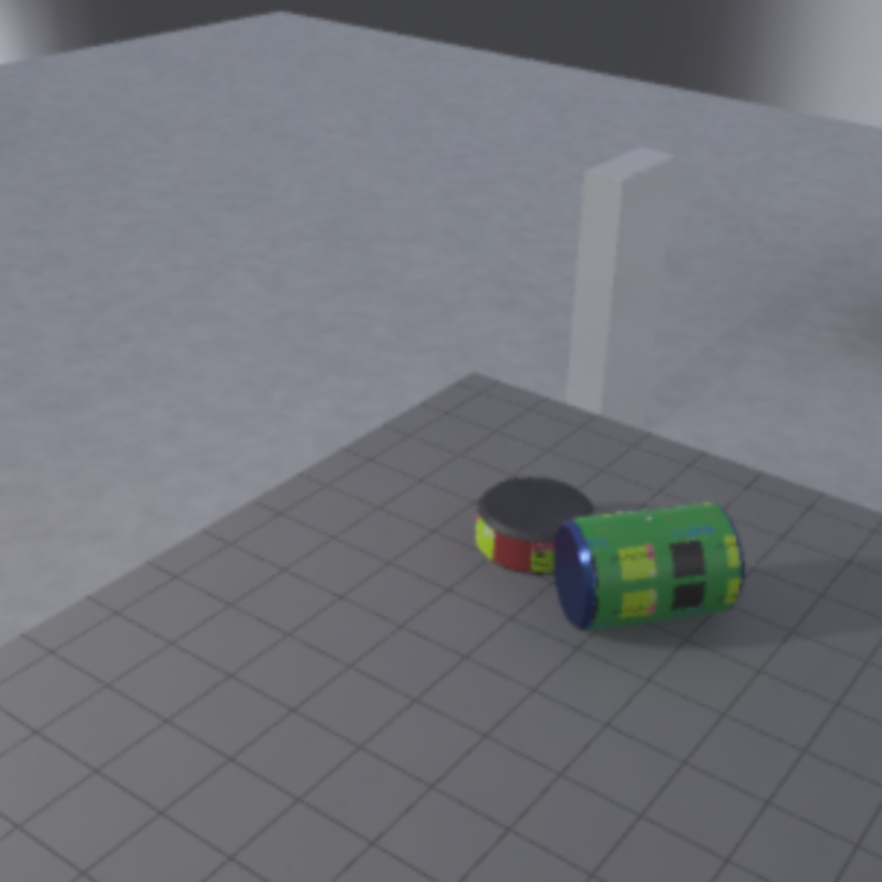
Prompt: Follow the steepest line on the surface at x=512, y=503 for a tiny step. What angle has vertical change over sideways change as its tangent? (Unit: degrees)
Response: 0 degrees

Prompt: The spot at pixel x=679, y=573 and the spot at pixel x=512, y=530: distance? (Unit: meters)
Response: 0.13 metres

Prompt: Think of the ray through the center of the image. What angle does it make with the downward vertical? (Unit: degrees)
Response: 61 degrees

